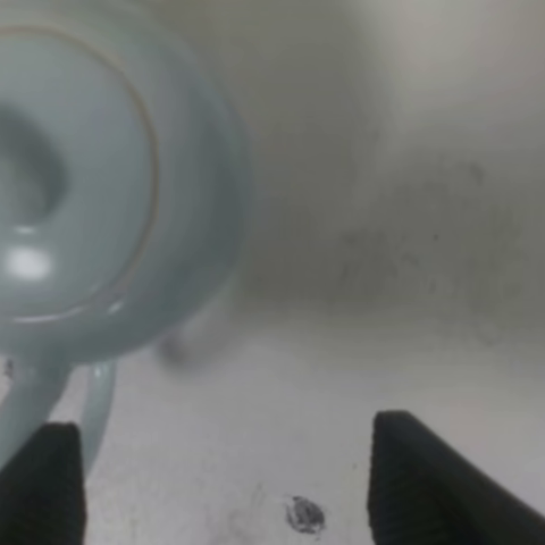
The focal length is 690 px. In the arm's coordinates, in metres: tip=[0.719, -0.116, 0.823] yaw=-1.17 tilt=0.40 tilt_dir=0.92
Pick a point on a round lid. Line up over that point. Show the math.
Round lid: at (25, 124)
Where the gripper would land: (247, 378)
Error right in the picture ≈ -0.031 m
Error up in the picture ≈ 0.054 m
Picture right, in the arm's axes = (cos(yaw), sin(yaw)) = (cos(-1.17), sin(-1.17)) = (0.390, -0.921)
Picture up, in the arm's axes = (-sin(yaw), cos(yaw)) = (0.921, 0.390)
Move = error right × picture right + error up × picture up = -0.031 × (0.390, -0.921) + 0.054 × (0.921, 0.390) = (0.038, 0.050) m
Goal = tip + move = (0.719, -0.116) + (0.038, 0.050) = (0.757, -0.066) m
Length of the move = √(0.038² + 0.050²) = 0.063 m
Lined up before moving (within 0.02 m)? 0.063 ≥ 0.02, so no
